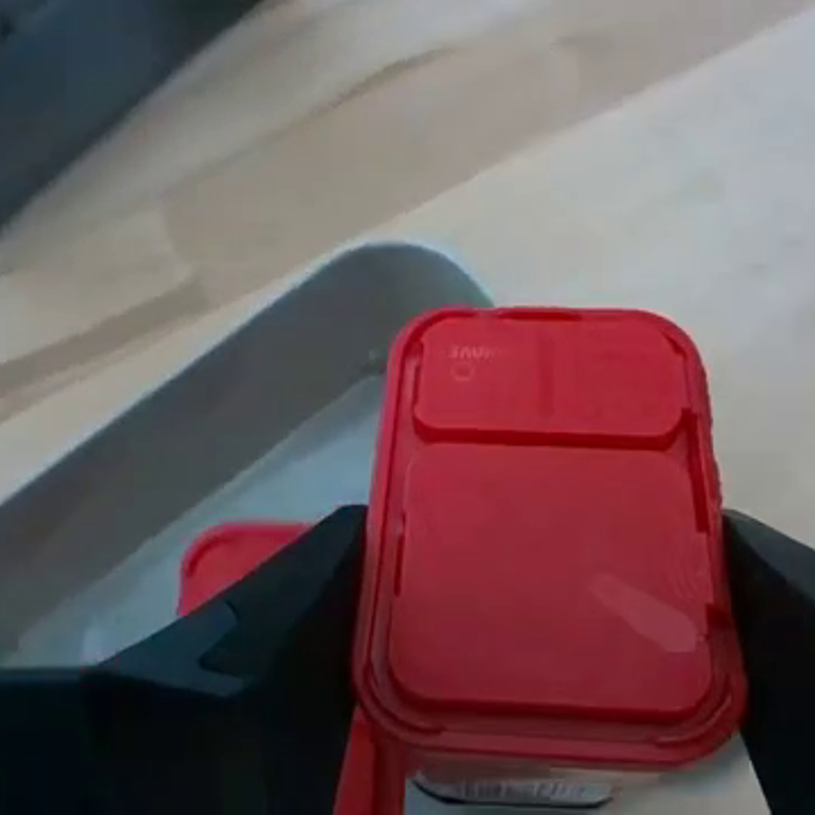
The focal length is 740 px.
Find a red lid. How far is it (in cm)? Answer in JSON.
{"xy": [548, 644], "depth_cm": 8.6}
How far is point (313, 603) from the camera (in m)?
0.075
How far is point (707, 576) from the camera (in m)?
0.089
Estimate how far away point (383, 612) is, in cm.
9.0
